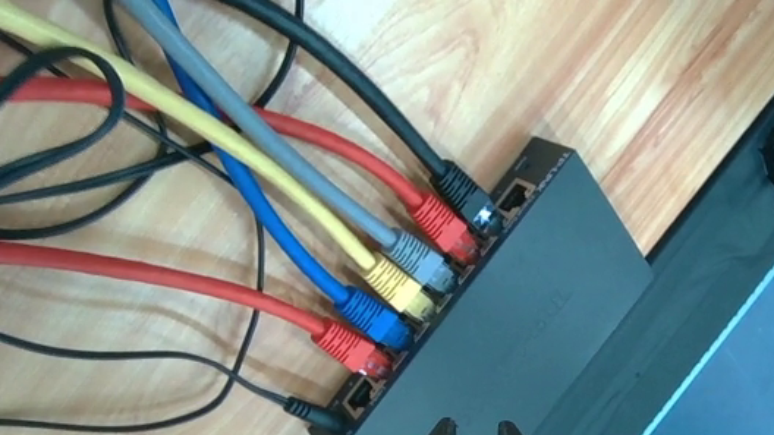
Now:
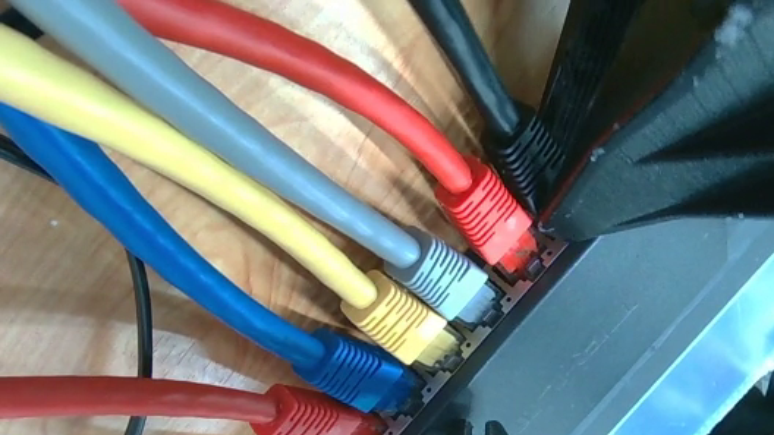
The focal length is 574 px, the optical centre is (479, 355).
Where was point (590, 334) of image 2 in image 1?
[528, 312]
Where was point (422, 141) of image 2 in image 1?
[391, 177]
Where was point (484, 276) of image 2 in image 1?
[441, 258]
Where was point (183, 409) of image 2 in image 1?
[275, 308]
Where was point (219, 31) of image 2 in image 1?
[297, 128]
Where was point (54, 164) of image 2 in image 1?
[236, 175]
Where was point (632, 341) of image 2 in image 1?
[575, 331]
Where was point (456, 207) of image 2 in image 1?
[414, 213]
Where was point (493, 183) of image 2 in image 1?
[435, 201]
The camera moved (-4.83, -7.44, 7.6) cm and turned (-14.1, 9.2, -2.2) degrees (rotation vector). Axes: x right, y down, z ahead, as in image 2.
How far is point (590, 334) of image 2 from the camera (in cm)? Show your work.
In image 1: (528, 312)
Lens distortion: small
Corrected for the turn = (528, 312) rotated by (14.1, -9.2, 2.2) degrees = (440, 164)
Shift in y = 164 - 334 = -170 px
Pixels from centre = 164 - 355 = -191 px
Depth = (focal length * move down - pixels from centre * move ahead) / shift = (574 * (-7.44) - (-191) * 7.6) / (-170) = (-4270.56 - (-1451.6)) / (-170) = -2818.96 / (-170) = 16.6 cm
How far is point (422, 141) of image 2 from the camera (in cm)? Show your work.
In image 1: (391, 177)
Lens distortion: small
Corrected for the turn = (391, 177) rotated by (14.1, -9.2, 2.2) degrees = (287, -12)
Shift in y = -12 - 141 = -153 px
Pixels from centre = -12 - 355 = -367 px
Depth = (focal length * move down - pixels from centre * move ahead) / shift = (574 * (-7.44) - (-367) * 7.6) / (-153) = (-4270.56 - (-2789.2)) / (-153) = -1481.36 / (-153) = 9.7 cm
